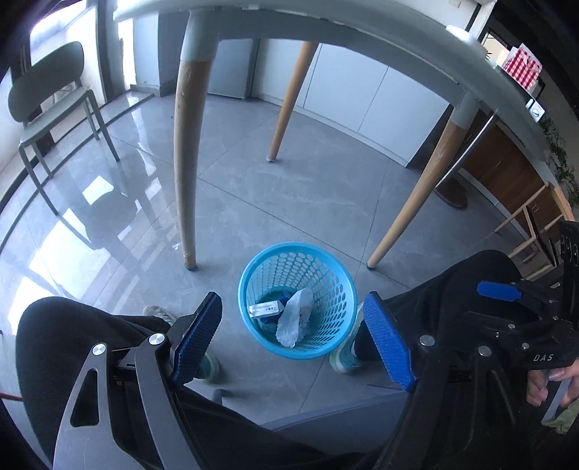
From the viewpoint of this photo, the spot at x=399, y=111 is 1.054 metres away.
As far as I can tell, the spot at x=134, y=208 is 0.765 metres from the camera.
The segment joining the spot at x=327, y=87 and the spot at x=394, y=238 has a length of 1.065 metres.
